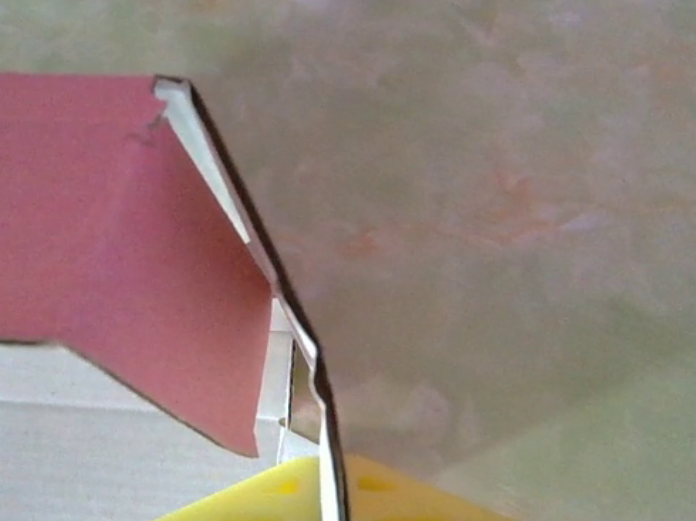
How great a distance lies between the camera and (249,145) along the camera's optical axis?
7.84 inches

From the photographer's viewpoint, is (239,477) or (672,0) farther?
(672,0)

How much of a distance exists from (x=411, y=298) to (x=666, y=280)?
0.08 m

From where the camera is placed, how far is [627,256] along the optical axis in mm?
176

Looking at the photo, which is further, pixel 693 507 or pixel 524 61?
pixel 524 61

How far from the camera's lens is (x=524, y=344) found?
0.17m

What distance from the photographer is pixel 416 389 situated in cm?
16.8

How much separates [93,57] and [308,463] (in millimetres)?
199

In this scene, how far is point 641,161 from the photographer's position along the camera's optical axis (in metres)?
0.19

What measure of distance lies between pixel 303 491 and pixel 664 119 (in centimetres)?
17.7

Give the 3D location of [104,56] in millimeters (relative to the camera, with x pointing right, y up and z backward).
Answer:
(-98, 82, -217)

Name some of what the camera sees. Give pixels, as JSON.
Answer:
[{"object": "paper box", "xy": [31, 210]}]

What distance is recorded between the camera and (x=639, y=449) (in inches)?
6.25

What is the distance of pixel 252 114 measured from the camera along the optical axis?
0.666 ft

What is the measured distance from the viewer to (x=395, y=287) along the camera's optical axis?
179 mm

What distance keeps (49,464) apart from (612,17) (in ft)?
0.81

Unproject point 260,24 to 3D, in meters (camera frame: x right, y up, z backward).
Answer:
(-0.034, 0.092, -0.216)

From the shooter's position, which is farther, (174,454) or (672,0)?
(672,0)
